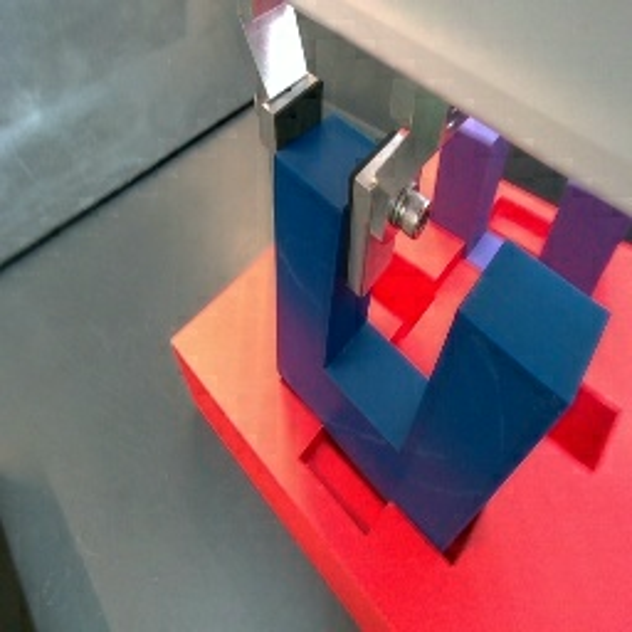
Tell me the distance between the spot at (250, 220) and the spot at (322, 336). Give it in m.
0.219
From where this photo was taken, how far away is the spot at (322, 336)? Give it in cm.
16.3
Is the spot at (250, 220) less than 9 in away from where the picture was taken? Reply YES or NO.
NO
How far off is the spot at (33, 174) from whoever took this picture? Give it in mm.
357
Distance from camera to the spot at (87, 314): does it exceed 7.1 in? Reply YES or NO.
YES
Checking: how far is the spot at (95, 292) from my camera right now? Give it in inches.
12.8
